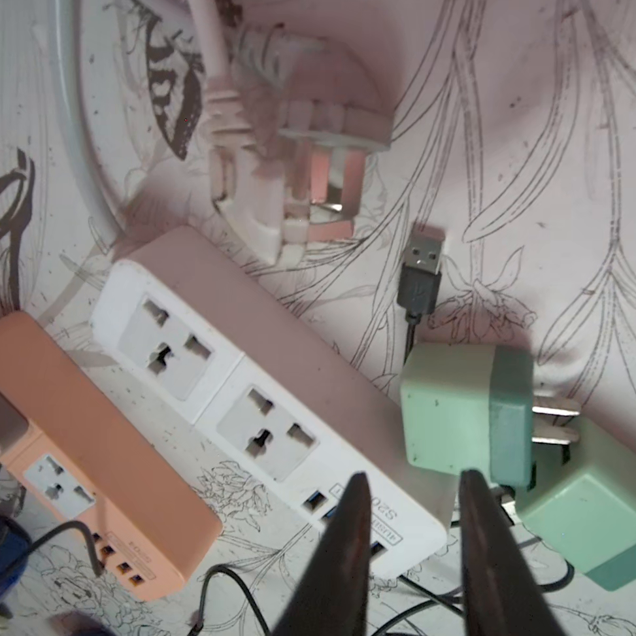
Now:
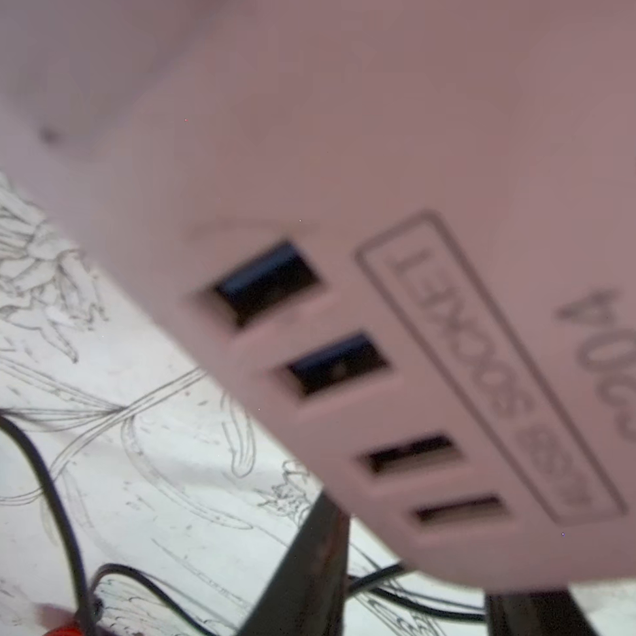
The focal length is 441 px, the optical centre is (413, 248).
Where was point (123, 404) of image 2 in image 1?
[279, 549]
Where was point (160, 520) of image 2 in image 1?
hidden
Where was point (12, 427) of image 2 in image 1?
[232, 573]
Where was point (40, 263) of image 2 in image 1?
[247, 492]
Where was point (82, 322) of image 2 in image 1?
[262, 512]
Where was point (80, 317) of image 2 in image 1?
[261, 510]
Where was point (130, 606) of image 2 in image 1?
out of view
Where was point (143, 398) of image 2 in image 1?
[287, 543]
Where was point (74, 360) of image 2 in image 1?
[258, 530]
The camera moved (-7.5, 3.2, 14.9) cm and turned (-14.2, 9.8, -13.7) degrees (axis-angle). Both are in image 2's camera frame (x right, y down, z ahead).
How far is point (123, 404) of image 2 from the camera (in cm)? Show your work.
Match in image 1: (279, 549)
Lens distortion: small, but non-square pixels can throw off triangulation
Depth by eye ≈ 11.1 cm
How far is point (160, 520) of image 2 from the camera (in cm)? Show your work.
Match in image 1: hidden, so can't triangulate
Depth by eye ≈ 14.4 cm
